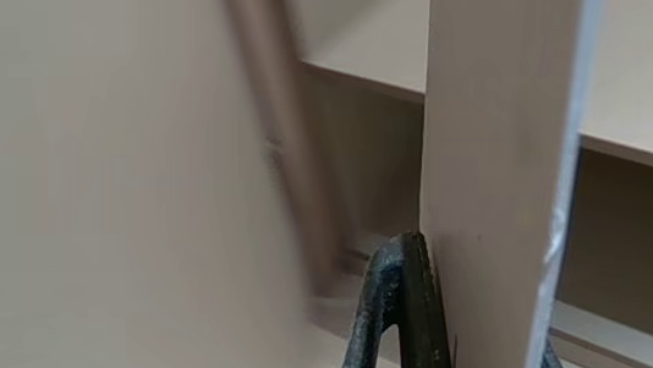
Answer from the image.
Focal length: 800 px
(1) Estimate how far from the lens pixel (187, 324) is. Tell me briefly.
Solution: Pixel (187, 324) lies at roughly 30.8 in from the camera.
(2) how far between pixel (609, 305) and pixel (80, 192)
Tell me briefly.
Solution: Straight-line distance, pixel (609, 305) to pixel (80, 192): 30.7 in.
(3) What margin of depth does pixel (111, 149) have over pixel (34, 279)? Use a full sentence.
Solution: Pixel (111, 149) is farther from the camera than pixel (34, 279) by 4.9 in.
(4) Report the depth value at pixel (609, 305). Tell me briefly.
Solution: The photo places pixel (609, 305) at a depth of 43.4 in.
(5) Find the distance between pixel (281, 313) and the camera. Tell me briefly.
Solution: Pixel (281, 313) lies at roughly 43.2 in from the camera.
